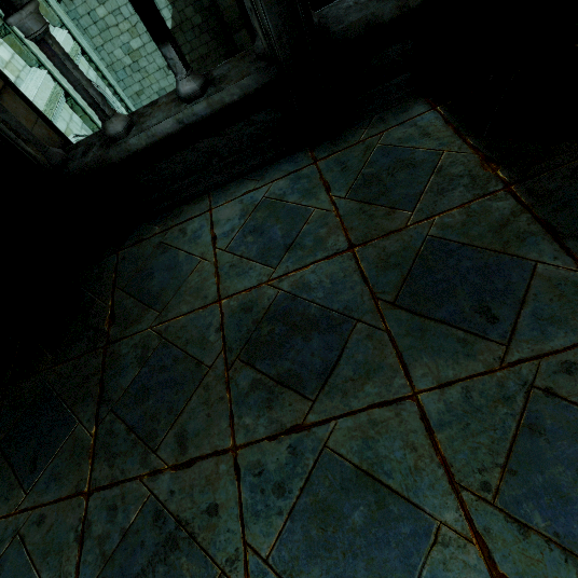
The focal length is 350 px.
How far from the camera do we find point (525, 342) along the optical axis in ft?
7.58

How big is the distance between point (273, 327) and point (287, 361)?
35 cm

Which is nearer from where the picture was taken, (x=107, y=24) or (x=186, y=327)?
(x=186, y=327)

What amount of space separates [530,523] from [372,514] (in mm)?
812

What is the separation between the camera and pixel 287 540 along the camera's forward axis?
2190mm

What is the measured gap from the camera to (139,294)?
12.6 ft

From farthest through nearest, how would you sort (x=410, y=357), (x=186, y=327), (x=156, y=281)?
(x=156, y=281)
(x=186, y=327)
(x=410, y=357)

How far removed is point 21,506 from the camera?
2.97m

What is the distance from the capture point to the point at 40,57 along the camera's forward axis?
29.5 ft

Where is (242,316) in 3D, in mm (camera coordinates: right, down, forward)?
(-442, 254, 3197)

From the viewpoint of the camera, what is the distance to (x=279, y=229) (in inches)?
142

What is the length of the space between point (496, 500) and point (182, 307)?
9.50ft

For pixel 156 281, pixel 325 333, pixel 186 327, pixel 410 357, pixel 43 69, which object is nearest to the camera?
pixel 410 357

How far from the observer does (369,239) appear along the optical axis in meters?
3.14

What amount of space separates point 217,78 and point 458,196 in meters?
2.81

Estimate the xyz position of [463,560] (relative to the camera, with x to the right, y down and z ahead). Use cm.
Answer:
(92, 144, 189)

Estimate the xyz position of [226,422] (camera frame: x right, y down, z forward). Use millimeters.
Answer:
(-495, 1051, 2724)

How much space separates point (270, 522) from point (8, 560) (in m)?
2.32

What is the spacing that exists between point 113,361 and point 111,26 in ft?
44.6

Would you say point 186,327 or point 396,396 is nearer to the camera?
point 396,396

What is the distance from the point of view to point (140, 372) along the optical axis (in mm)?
3271

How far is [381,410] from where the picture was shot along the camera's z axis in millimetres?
2392
